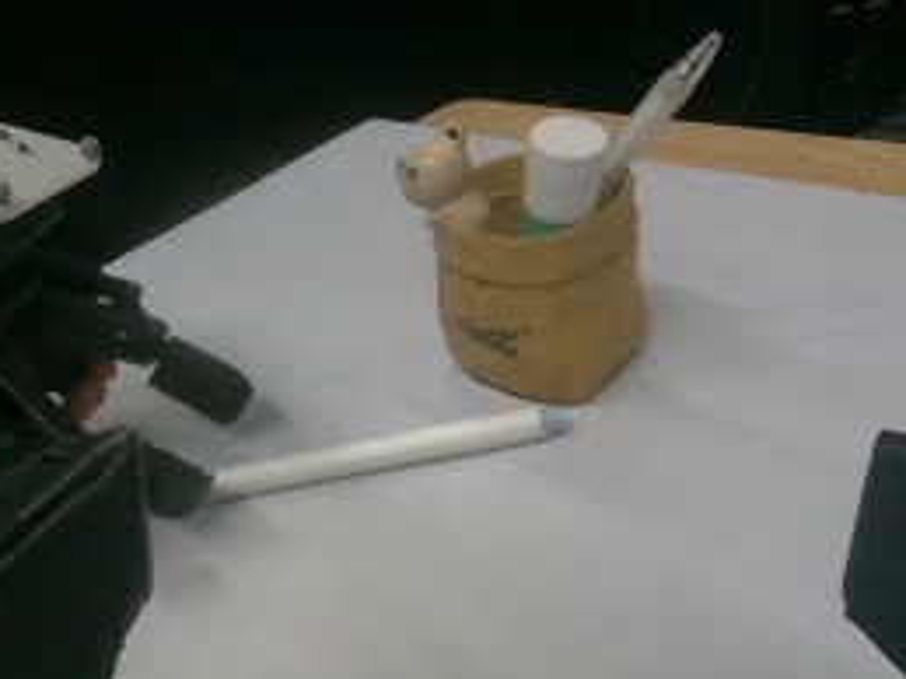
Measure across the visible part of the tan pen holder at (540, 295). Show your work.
True size ~ 7.5 cm
Opposite edges: (437, 284), (633, 273)
Apparent size = sqrt((633 - 437)**2 + (284 - 273)**2) = 196 px
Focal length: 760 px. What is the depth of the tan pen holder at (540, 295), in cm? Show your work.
Depth = focal length * true size / apparent size = 760 * 7.5 / 196 = 29.1 cm
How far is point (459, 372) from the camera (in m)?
0.339
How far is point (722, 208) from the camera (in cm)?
39.1
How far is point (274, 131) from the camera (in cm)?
86.1
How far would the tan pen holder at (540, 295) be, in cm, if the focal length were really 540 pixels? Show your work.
Depth = focal length * true size / apparent size = 540 * 7.5 / 196 = 20.7 cm
